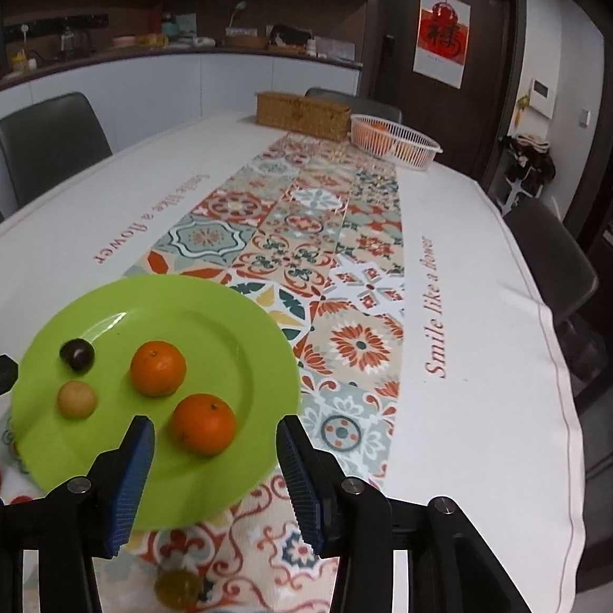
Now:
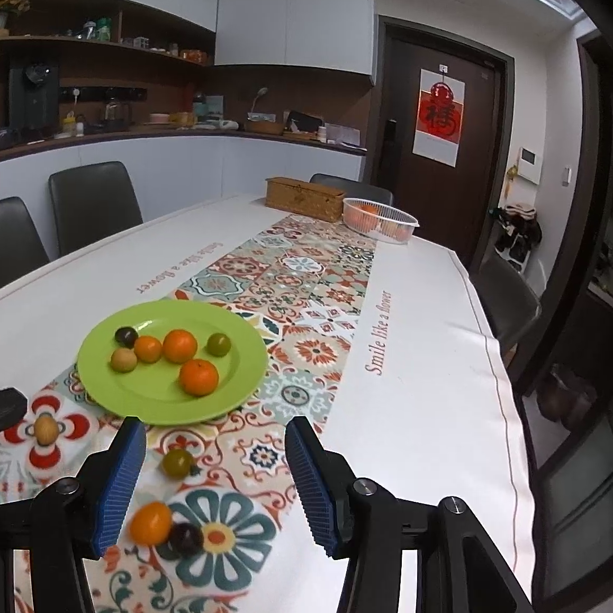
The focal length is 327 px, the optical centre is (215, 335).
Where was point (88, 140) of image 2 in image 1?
[40, 73]
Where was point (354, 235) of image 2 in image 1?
[368, 158]
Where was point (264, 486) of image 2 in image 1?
[305, 595]
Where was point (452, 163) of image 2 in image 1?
[456, 84]
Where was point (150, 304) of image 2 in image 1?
[113, 286]
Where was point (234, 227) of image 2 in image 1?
[221, 152]
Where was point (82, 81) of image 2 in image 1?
[31, 16]
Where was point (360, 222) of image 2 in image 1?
[372, 143]
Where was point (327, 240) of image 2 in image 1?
[339, 164]
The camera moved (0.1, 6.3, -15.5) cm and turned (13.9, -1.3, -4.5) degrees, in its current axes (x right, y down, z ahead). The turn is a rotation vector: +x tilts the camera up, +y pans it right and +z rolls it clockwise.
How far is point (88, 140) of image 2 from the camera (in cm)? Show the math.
In image 1: (40, 73)
Lens distortion: too large to triangulate
Depth ≈ 104.6 cm
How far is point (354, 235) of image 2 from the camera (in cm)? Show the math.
In image 1: (368, 158)
Lens distortion: too large to triangulate
Depth ≈ 86.7 cm
